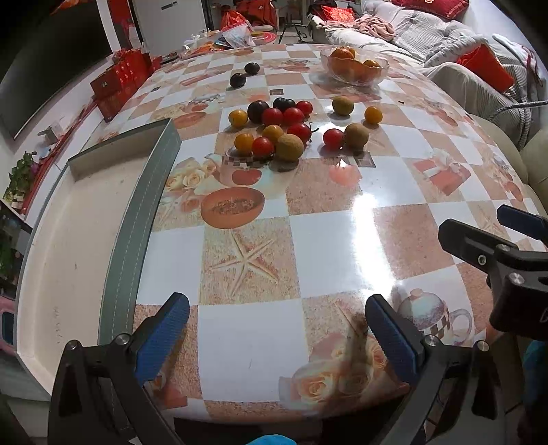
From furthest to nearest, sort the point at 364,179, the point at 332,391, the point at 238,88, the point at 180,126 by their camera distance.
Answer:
the point at 238,88 > the point at 180,126 > the point at 364,179 > the point at 332,391

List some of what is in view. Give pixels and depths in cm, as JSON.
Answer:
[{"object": "desk", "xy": [247, 329], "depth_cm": 11.8}, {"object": "grey-rimmed tray", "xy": [137, 219], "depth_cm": 13.3}]

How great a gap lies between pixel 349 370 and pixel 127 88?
8.487 ft

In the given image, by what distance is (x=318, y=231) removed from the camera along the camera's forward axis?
15.2 cm

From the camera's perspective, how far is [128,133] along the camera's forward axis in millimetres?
193

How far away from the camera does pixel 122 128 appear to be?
0.26 metres

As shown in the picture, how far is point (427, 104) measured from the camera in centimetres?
26.0

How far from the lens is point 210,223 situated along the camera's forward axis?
160mm

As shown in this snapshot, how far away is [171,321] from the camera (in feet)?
0.30

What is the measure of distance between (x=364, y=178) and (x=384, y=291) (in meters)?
0.10

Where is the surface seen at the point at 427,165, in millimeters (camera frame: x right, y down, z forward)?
(170, -78, 184)

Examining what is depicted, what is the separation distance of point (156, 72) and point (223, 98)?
425mm

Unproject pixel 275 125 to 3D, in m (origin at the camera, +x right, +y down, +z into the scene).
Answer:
(0.000, -0.106, 0.188)

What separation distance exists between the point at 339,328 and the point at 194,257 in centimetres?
11.0

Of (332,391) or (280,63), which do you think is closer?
(332,391)

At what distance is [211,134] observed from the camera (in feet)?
0.71

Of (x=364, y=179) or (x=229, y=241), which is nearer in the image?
(x=229, y=241)

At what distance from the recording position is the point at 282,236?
0.15 metres
